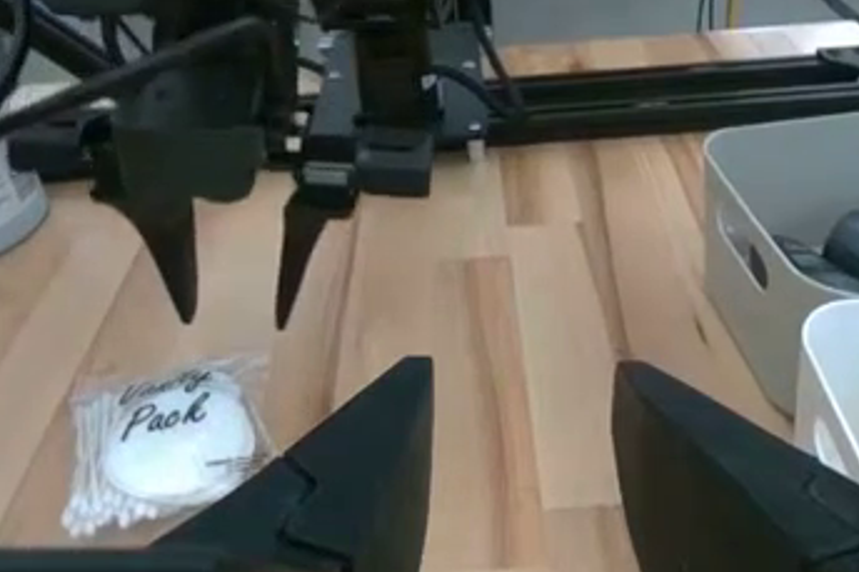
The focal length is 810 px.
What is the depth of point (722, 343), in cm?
40.0
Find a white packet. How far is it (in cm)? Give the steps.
Pixel: (173, 440)
Endpoints: (75, 464), (260, 422)
Apparent span = √((260 - 75)² + (464 - 422)²) = 190 px
Real span ≈ 8.1 cm
Depth = focal length × real span / apparent span = 810 × 8.1 / 190 = 34.5 cm
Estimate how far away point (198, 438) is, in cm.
34.3
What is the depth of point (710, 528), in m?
0.07
